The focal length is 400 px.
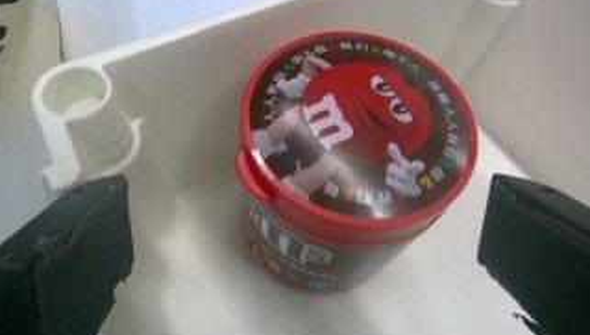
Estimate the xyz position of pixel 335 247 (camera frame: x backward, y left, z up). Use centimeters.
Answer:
(-10.7, -1.1, -2.1)

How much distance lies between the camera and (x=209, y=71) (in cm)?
12.5

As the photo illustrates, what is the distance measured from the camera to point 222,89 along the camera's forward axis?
134 millimetres

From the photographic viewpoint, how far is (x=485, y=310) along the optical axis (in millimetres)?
163

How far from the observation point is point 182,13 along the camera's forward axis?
227 mm

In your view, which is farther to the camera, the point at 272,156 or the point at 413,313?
the point at 413,313

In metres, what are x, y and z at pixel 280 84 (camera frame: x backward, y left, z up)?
(-0.111, 0.004, 0.023)

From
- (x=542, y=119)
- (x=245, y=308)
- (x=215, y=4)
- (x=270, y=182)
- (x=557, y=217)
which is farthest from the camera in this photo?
(x=215, y=4)

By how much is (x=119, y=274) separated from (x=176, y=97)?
0.063 metres

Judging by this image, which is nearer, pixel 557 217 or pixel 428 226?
pixel 557 217

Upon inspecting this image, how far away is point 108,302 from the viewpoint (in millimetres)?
75

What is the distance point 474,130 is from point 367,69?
34 mm

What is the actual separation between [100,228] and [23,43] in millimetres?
107

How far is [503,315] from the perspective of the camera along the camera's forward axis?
163 millimetres

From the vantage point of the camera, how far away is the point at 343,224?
9.6 cm

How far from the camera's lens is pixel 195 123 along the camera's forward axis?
0.139m

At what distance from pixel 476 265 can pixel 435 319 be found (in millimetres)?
30

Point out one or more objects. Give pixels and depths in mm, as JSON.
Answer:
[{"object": "tub", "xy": [356, 158], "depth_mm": 101}, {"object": "bin", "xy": [583, 67], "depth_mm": 165}]
